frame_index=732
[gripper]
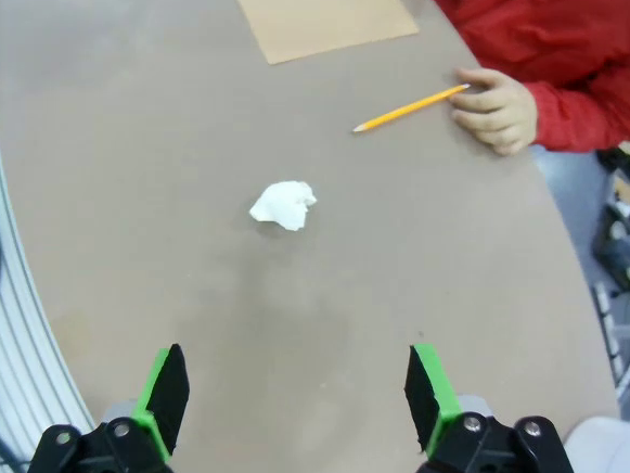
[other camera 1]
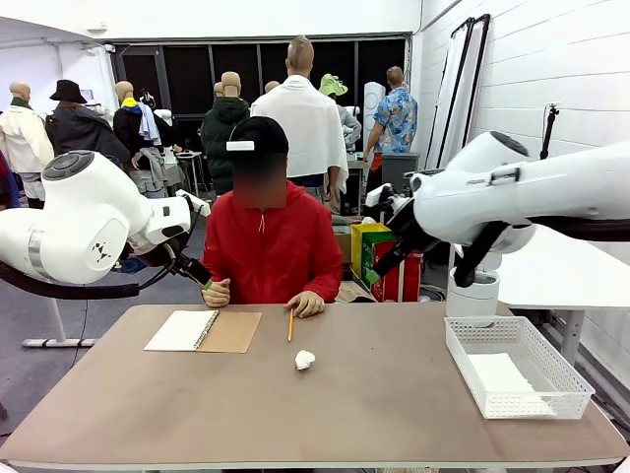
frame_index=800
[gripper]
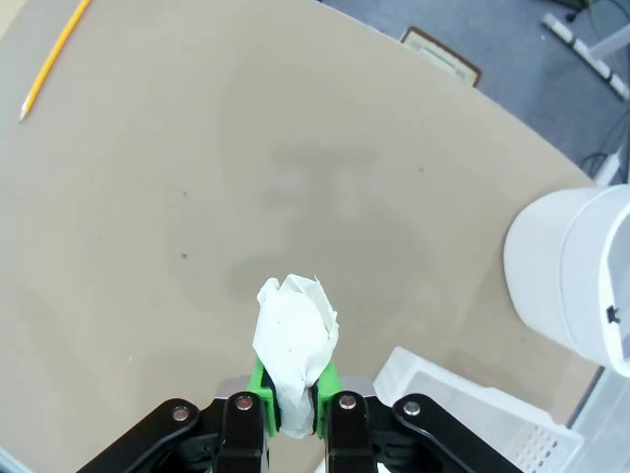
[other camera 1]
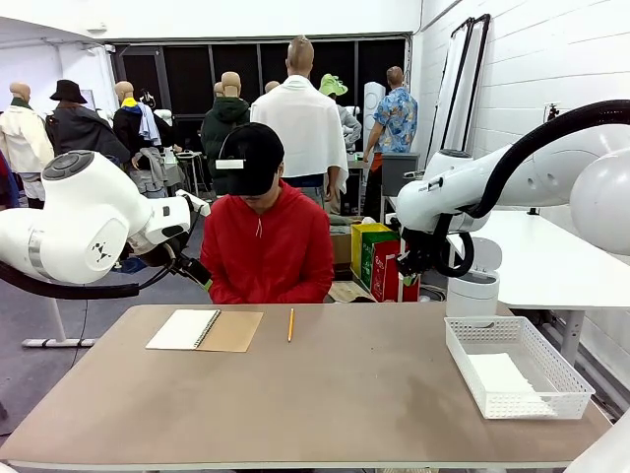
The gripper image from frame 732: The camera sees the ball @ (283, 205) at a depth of 35.6cm.
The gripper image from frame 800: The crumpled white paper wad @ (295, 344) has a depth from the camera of 12.1cm.
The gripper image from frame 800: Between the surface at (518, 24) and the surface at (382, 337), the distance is 147.8cm.
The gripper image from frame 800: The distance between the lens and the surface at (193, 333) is 32.5cm.
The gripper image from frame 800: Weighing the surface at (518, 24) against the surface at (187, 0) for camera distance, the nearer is the surface at (187, 0).
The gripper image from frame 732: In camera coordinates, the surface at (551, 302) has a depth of 42.6cm.
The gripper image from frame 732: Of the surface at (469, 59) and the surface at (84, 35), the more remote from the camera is the surface at (469, 59).
